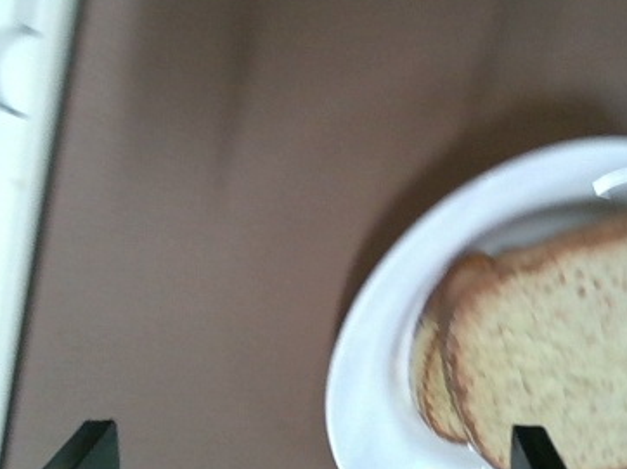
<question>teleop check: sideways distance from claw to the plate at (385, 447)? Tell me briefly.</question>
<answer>2.2 centimeters to the right or so.</answer>
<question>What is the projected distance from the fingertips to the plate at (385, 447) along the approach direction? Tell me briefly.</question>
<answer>14.5 centimeters in the pointing direction.</answer>
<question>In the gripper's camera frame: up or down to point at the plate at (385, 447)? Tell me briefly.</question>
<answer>Down from the camera's view.</answer>
